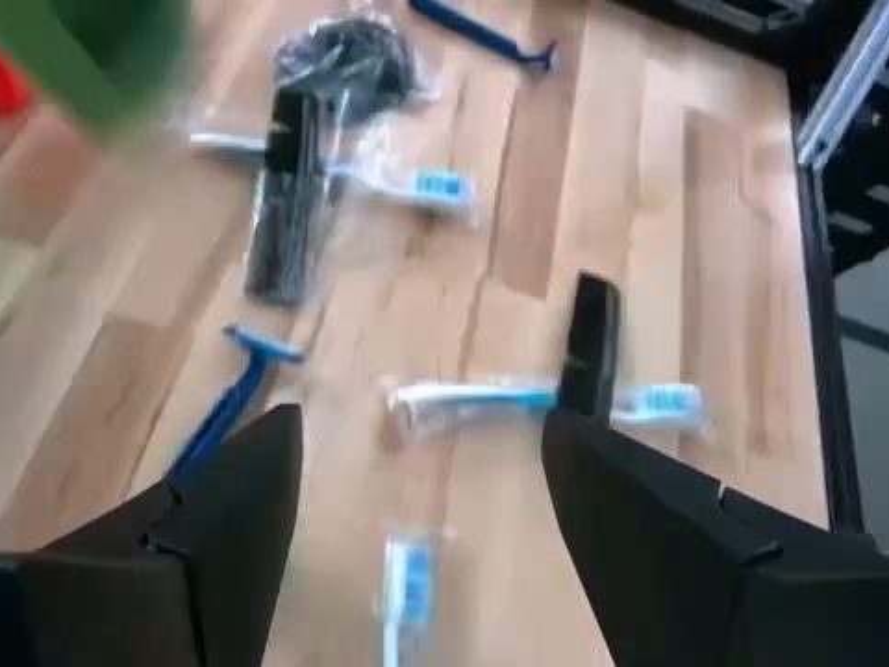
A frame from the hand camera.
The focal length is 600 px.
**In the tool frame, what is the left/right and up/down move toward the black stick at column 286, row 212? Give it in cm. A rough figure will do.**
6cm left, 1cm up

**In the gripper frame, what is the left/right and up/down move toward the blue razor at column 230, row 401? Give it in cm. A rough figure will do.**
8cm left, 7cm down

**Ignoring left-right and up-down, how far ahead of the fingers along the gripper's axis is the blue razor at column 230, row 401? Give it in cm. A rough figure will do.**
16cm

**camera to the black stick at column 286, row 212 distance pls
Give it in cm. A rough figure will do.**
32cm

